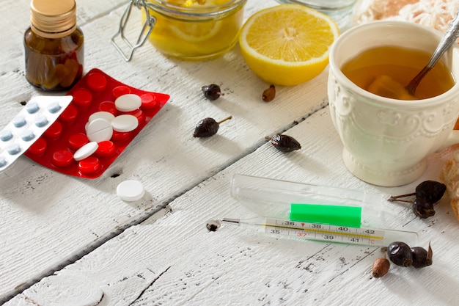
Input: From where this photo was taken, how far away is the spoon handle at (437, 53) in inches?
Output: The depth is 23 inches.
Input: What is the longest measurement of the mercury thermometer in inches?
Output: 4 inches.
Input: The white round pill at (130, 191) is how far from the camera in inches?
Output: That's 23 inches.
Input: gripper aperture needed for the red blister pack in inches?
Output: It's about 2 inches across.
